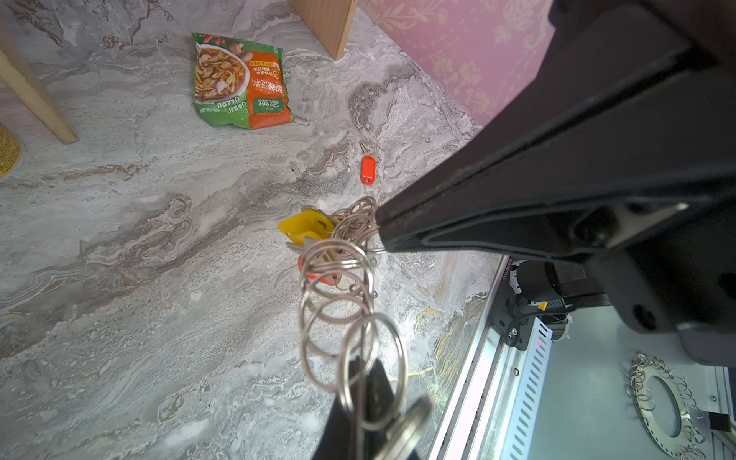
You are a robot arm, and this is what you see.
**Question:** Pick the nearer of the marble table located at column 139, row 259 and the surface at column 298, row 91.
[a] the marble table located at column 139, row 259
[b] the surface at column 298, row 91
**Answer:** [a]

**Question:** Pick the nearer of the surface at column 429, row 205 and the surface at column 460, row 403.
[a] the surface at column 460, row 403
[b] the surface at column 429, row 205
**Answer:** [b]

**Question:** Pick the nearer of the surface at column 528, row 239 and the surface at column 264, row 261.
[a] the surface at column 528, row 239
[b] the surface at column 264, row 261
**Answer:** [a]

**Question:** Pick the nearer of the surface at column 424, row 236 and the surface at column 601, row 434.
[a] the surface at column 601, row 434
[b] the surface at column 424, row 236
**Answer:** [b]

**Question:** Between the surface at column 424, row 236 and the surface at column 528, row 239, how far is it?
[a] 0.04m
[b] 0.02m
[c] 0.03m
**Answer:** [a]

